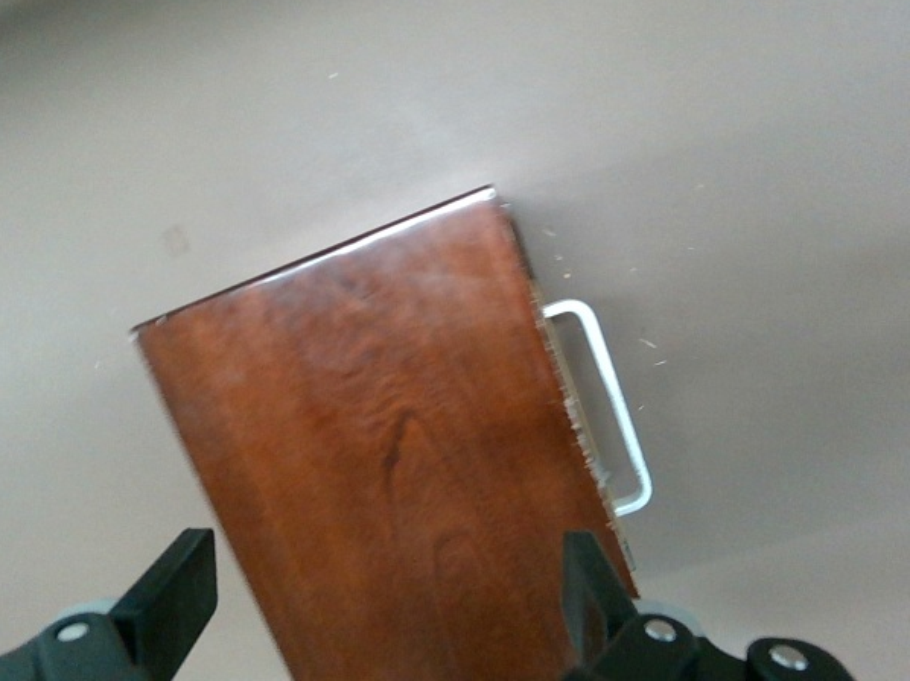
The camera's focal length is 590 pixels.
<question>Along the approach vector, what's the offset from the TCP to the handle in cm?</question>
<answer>40.3 cm forward.</answer>
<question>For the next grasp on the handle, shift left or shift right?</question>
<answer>The handle? right.</answer>
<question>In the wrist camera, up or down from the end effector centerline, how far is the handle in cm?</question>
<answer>Jog 4.0 cm up.</answer>
